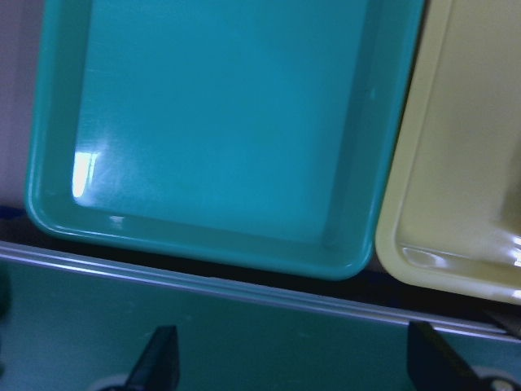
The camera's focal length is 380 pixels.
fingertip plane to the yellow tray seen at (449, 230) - 15.0 cm
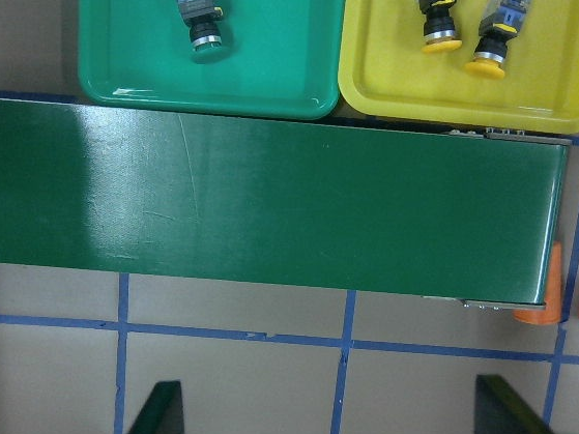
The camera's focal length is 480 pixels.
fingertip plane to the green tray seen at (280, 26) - 34.9 cm
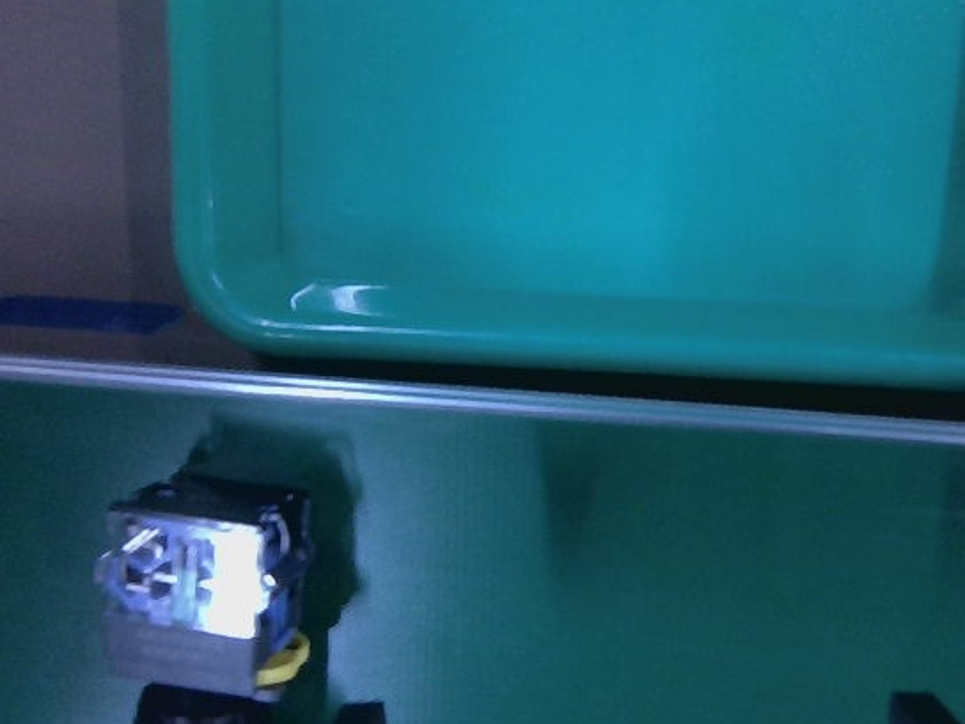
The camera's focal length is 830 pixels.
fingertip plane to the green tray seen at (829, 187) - 9.7 cm
